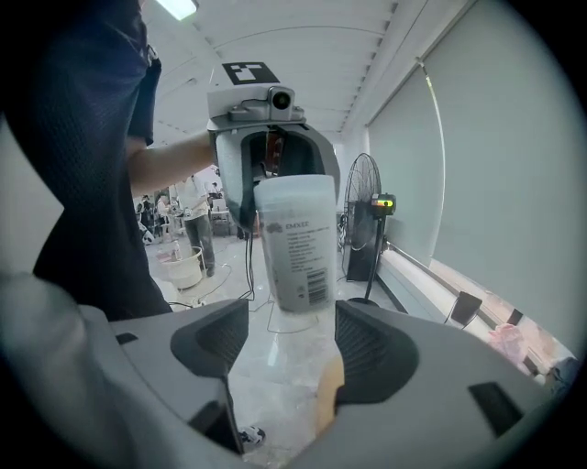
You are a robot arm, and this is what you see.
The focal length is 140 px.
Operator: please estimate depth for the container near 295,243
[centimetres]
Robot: about 10 cm
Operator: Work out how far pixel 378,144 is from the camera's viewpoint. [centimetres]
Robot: about 189 cm
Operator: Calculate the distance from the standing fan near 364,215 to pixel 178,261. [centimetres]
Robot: about 226 cm
